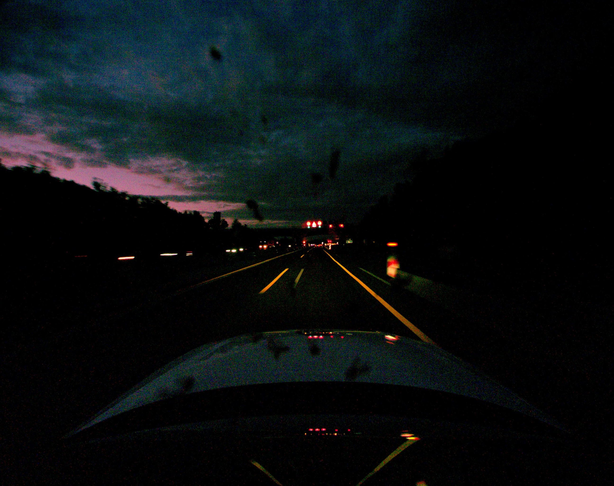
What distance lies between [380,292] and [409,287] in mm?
929

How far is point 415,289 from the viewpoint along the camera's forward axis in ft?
21.8

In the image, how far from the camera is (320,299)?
6338mm

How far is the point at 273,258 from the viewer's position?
2493 cm

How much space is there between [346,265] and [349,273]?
4261mm

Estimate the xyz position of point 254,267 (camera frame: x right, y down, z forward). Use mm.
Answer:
(-3864, 1696, 15480)

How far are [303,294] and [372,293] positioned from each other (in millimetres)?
2051

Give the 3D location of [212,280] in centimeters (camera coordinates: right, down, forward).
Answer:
(-423, 165, 984)

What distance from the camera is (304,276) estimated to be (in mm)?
10605

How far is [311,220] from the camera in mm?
75912

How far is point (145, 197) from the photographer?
163ft

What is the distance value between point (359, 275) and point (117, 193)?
190ft

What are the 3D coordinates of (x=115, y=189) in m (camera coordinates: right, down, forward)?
(-41.28, -10.89, 48.32)

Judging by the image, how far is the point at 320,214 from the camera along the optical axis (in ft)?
248

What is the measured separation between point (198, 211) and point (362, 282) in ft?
268

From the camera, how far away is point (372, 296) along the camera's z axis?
6528 mm

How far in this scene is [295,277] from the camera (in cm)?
1053

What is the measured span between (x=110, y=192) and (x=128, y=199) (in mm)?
4712
